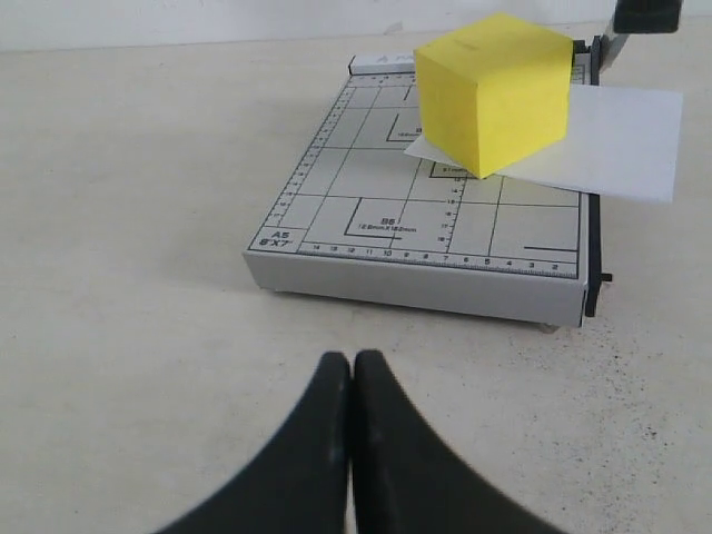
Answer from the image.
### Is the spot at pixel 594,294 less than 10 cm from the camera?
no

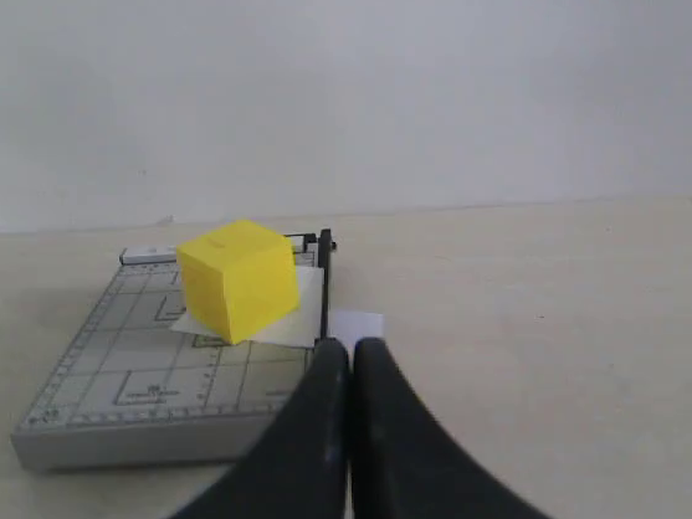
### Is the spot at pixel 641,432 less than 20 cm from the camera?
no

